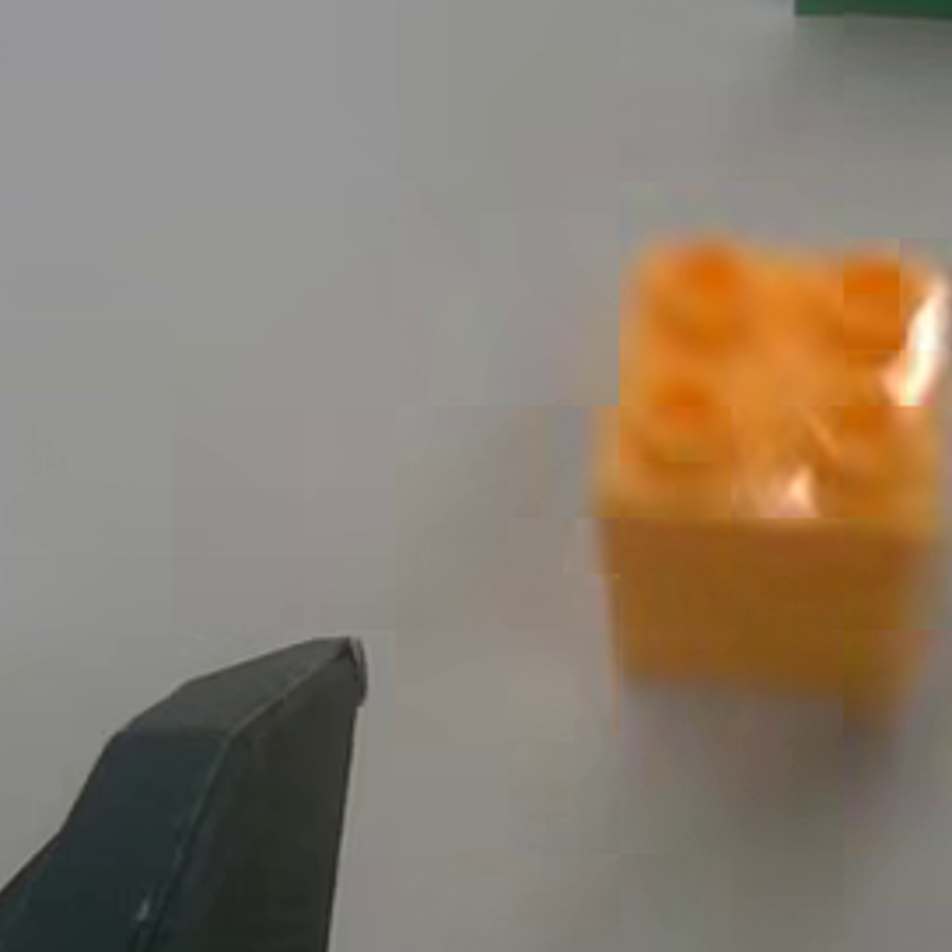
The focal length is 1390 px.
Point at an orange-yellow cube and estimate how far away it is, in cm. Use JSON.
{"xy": [771, 442], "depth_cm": 12.8}
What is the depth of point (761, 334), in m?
0.134
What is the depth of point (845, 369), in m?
0.131
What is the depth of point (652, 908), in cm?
13.4
